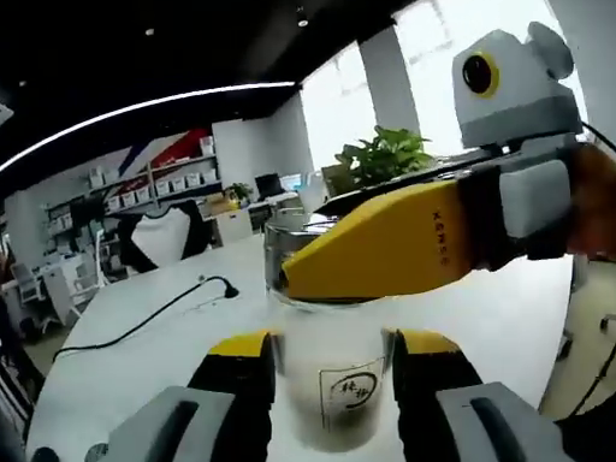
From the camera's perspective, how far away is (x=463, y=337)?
26.6cm

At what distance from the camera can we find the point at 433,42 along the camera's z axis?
1.816m

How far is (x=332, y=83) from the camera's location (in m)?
3.363

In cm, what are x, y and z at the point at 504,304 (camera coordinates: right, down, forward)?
(29.5, 11.9, 28.8)

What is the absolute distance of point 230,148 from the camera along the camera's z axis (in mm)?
4992

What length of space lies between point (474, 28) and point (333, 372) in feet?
9.003

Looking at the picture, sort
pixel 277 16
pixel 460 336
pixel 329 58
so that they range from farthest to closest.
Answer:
pixel 329 58
pixel 277 16
pixel 460 336

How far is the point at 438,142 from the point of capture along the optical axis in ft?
7.423

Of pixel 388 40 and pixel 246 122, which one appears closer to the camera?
pixel 388 40

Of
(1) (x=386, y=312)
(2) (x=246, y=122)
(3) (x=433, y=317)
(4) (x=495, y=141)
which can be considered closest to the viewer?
(1) (x=386, y=312)

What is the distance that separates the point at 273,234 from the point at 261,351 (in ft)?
0.162

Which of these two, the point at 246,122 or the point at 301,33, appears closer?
the point at 301,33

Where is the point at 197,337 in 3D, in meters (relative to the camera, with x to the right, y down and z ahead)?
(-0.212, 0.201, 0.418)

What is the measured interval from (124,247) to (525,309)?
1401 millimetres

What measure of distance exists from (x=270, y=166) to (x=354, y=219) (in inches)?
220.57

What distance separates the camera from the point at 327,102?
3.610 metres

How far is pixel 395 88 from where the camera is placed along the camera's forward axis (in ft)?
7.974

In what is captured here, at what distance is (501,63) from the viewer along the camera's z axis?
0.252 feet

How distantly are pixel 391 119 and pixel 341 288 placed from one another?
305.2 cm

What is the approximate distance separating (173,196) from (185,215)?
12.934 ft

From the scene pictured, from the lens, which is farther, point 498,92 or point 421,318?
point 421,318

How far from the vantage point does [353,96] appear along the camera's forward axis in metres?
3.108

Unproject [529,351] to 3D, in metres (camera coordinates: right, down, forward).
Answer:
(0.255, 0.150, 0.186)
